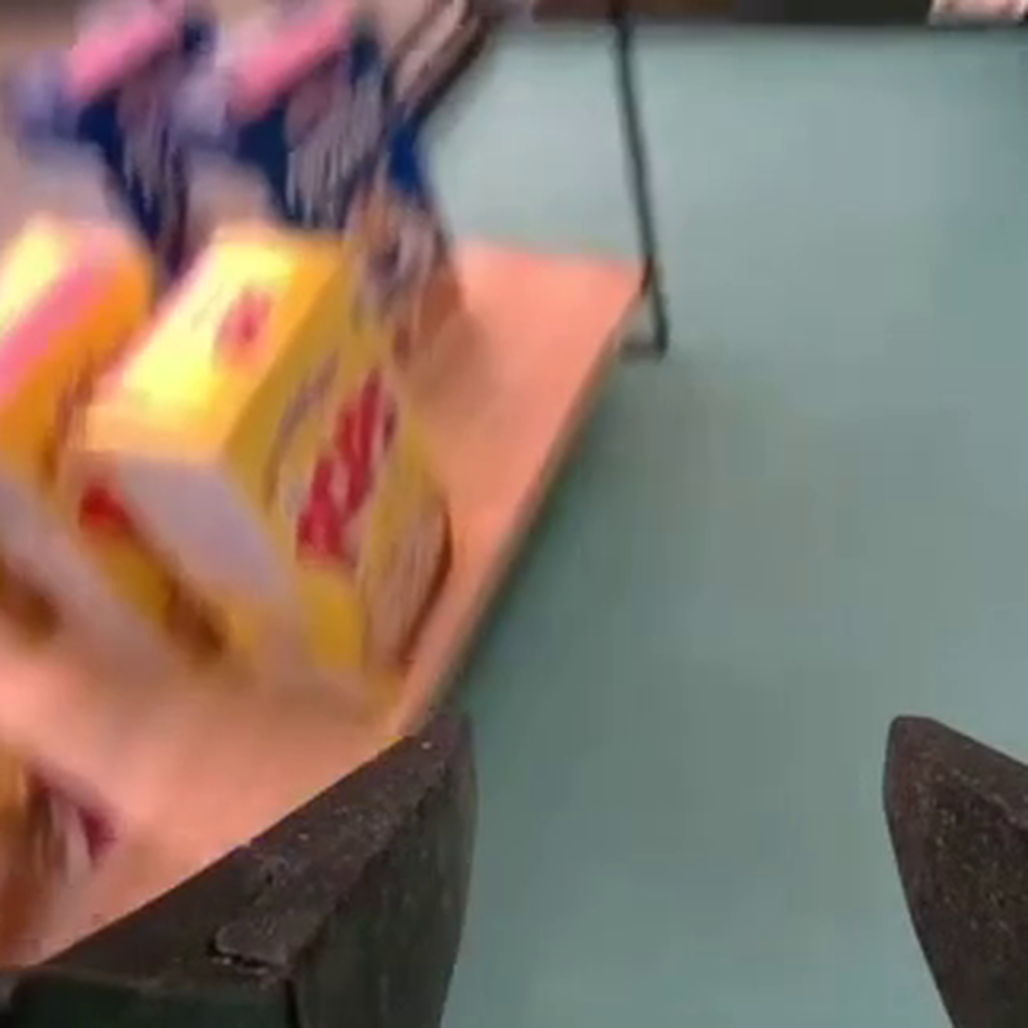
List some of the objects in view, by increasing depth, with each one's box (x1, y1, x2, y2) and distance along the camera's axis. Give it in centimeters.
1. yellow box: [79, 228, 447, 698]; 23.7 cm
2. blue box: [178, 3, 460, 362]; 33.2 cm

